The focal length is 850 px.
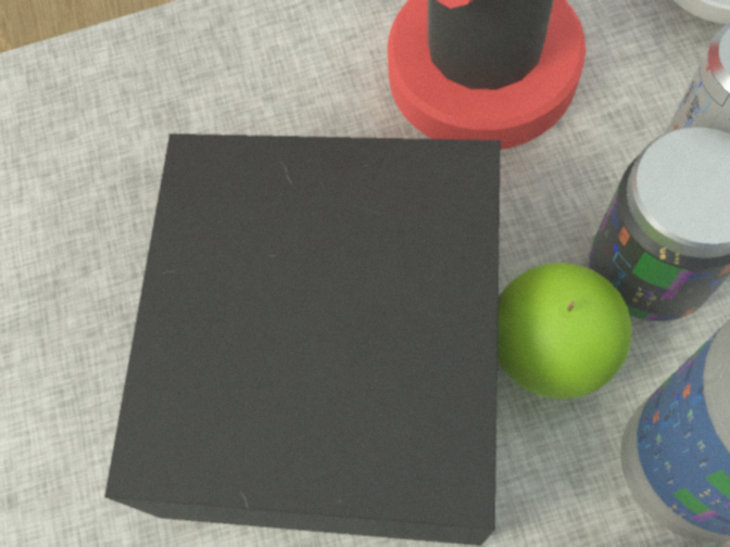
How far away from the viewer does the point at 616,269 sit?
48.8 cm

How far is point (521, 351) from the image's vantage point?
1.514ft

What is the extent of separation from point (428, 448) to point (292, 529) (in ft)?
0.404

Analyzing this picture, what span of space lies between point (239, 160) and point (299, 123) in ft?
0.429

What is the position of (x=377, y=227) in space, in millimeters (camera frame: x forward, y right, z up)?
(450, 7, 25)

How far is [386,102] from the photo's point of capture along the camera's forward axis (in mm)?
594

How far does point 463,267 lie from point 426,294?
2.4cm

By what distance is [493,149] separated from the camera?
1.521ft

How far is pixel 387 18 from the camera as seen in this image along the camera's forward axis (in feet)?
2.038

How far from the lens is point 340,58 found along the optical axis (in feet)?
2.005

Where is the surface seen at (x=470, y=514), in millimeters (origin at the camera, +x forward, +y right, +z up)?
(393, 49, -111)

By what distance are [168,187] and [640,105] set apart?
32.2 cm

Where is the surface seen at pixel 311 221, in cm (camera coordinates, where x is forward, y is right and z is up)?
(45.4, -2.9, 2.8)

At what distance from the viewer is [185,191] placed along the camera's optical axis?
1.528 ft

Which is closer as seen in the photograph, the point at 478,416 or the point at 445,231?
the point at 478,416

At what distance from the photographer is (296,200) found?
0.459m

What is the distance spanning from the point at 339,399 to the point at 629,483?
183mm

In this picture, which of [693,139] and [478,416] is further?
[693,139]

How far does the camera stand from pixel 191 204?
46.3 cm

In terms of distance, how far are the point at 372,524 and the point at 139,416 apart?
0.419 feet

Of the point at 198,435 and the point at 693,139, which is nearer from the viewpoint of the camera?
the point at 198,435
